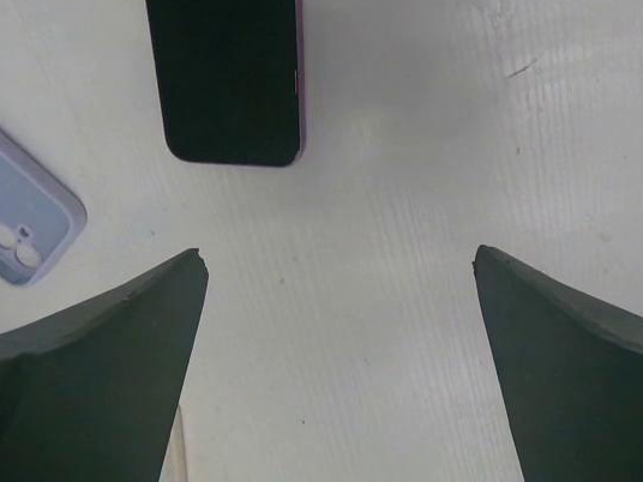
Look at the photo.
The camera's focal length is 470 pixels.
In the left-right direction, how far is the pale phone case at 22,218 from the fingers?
left: 7.3 inches

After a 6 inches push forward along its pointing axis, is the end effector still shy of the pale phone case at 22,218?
no

